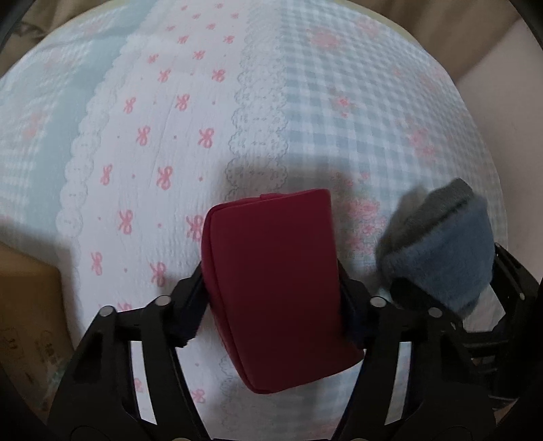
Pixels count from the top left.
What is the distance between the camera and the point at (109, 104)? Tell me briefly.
Around 0.090 metres.
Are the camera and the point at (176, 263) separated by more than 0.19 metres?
No.
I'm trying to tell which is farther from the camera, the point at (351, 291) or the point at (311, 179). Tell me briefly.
the point at (311, 179)
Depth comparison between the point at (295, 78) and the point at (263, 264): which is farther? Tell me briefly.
The point at (295, 78) lies farther out.
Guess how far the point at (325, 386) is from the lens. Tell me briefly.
It's 0.082 metres away.
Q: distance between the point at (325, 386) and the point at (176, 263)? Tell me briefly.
Best guess: 0.103 metres.
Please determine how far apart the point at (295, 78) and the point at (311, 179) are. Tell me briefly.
~0.074 metres
